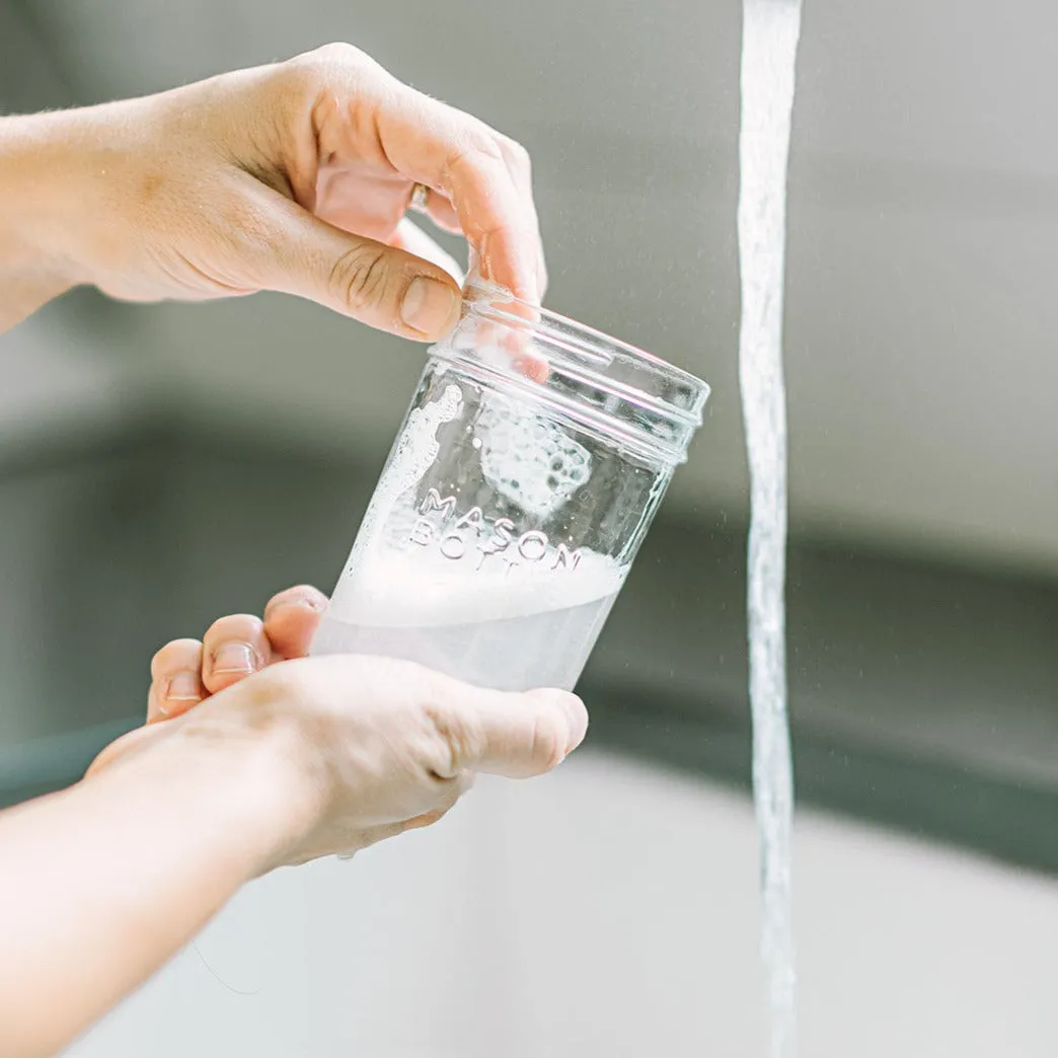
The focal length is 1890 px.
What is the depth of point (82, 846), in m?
0.50
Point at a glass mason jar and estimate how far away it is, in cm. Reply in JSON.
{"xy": [512, 501], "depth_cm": 56.5}
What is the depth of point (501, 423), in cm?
57.1
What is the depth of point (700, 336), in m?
0.82
